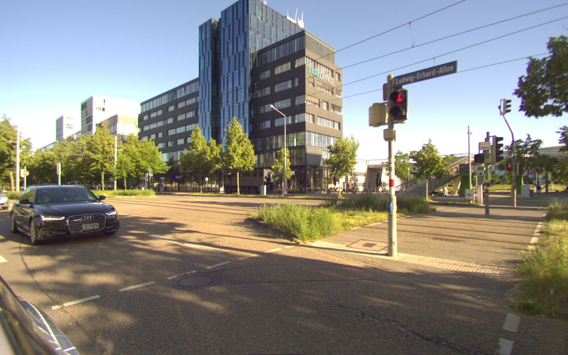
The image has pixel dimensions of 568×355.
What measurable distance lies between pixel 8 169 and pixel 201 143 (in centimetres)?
2577

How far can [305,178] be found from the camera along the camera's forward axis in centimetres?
5176

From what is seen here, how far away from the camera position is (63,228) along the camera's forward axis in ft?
25.8

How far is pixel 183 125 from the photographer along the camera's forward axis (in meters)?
79.4

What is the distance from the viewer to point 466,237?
24.2ft

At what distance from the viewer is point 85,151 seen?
48165 millimetres

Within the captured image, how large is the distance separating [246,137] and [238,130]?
4.96 feet

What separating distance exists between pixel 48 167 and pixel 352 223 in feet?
286

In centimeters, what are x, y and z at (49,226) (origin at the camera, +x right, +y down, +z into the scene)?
(-588, 123, 755)

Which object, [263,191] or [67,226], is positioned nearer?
[67,226]

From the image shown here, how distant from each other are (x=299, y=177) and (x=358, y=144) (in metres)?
24.3

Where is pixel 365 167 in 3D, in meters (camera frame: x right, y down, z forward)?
(20.13, -2.07, 69.05)

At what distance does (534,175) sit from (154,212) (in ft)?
112

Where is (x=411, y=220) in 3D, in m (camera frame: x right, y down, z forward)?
(5.05, 1.62, 11.25)

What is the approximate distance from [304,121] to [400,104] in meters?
54.1

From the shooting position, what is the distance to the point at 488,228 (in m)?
8.73

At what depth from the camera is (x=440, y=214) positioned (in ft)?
45.8

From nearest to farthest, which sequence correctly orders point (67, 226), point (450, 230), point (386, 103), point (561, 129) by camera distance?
point (386, 103)
point (67, 226)
point (450, 230)
point (561, 129)

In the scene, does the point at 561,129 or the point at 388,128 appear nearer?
the point at 388,128

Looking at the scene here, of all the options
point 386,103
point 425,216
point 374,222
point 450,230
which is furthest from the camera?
point 425,216

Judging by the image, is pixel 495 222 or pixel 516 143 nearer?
pixel 495 222

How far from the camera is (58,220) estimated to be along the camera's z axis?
7815mm

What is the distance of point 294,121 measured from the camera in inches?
2113
